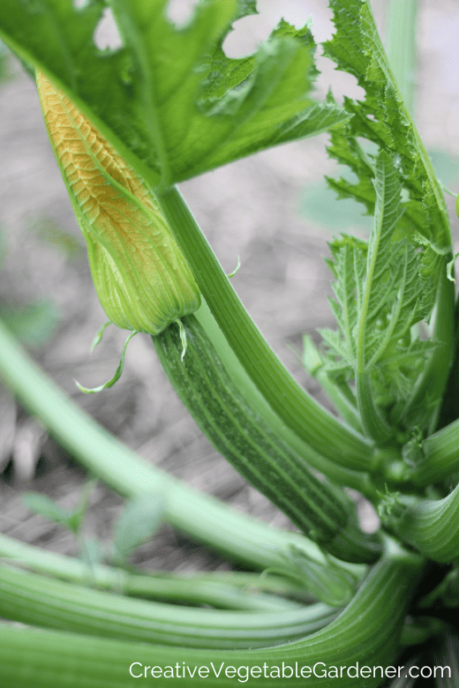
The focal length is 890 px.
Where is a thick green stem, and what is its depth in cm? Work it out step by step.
Pixel: (259, 349)
Opposite edges: (158, 198), (354, 468)
Span in pixels = sqrt((354 - 158)**2 + (468 - 198)**2) = 334 px
Actual span ~ 12.3 cm
Depth = focal length * actual span / span in pixels = 890 * 12.3 / 334 = 32.8 cm
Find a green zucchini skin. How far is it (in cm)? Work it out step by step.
Pixel: (256, 444)
Opposite edges: (159, 335), (360, 561)
Span in pixels = sqrt((360 - 159)**2 + (561 - 335)**2) = 302 px
Actual span ~ 11.9 cm
Depth = focal length * actual span / span in pixels = 890 * 11.9 / 302 = 35.1 cm
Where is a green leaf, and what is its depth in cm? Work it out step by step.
Pixel: (379, 304)
Opposite edges: (372, 434), (385, 153)
Span in pixels = sqrt((385 - 372)**2 + (434 - 153)**2) = 281 px
Actual span ~ 10.7 cm
Depth = focal length * actual span / span in pixels = 890 * 10.7 / 281 = 33.9 cm
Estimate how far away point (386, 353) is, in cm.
34.4
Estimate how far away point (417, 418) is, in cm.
37.1
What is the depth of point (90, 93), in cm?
25.9
